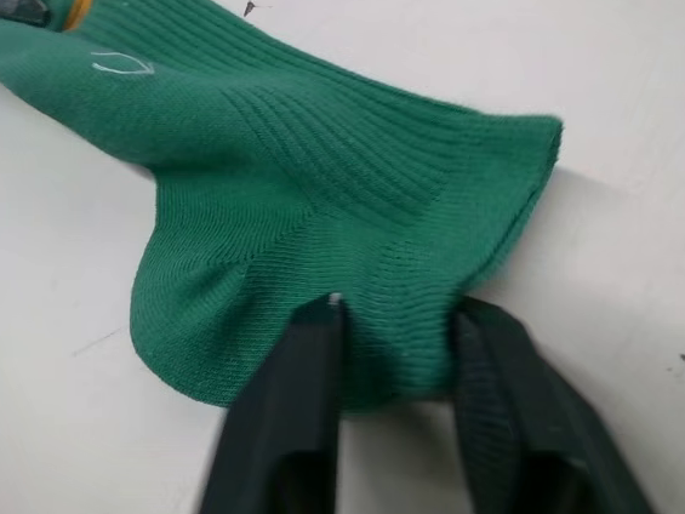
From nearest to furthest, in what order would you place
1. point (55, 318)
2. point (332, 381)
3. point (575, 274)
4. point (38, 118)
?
1. point (332, 381)
2. point (575, 274)
3. point (55, 318)
4. point (38, 118)

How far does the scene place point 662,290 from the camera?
0.098m

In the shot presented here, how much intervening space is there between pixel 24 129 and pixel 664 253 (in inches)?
7.53

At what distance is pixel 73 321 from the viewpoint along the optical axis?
124mm

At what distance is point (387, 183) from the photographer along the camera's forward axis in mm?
108

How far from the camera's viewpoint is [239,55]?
14.2 cm

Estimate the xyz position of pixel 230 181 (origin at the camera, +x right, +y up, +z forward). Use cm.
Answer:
(-2.8, 1.9, 12.0)

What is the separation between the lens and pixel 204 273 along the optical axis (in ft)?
0.347

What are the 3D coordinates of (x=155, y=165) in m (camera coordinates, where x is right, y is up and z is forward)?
(-0.050, 0.025, 0.128)

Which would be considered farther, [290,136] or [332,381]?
[290,136]

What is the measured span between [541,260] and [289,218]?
0.192 feet

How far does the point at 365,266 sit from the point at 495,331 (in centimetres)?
3.4

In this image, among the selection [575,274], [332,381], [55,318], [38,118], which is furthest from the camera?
[38,118]

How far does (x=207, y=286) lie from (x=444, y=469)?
61mm

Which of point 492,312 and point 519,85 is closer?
point 492,312

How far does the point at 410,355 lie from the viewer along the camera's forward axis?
8.7 centimetres

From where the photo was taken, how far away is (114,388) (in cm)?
11.3

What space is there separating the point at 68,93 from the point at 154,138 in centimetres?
2.7

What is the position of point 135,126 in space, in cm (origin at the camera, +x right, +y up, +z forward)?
(-5.3, 3.3, 12.0)

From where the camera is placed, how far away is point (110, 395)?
0.113 meters

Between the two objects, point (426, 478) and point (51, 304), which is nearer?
point (426, 478)

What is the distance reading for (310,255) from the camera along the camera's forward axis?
10.8 centimetres

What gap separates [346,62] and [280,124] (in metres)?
0.044
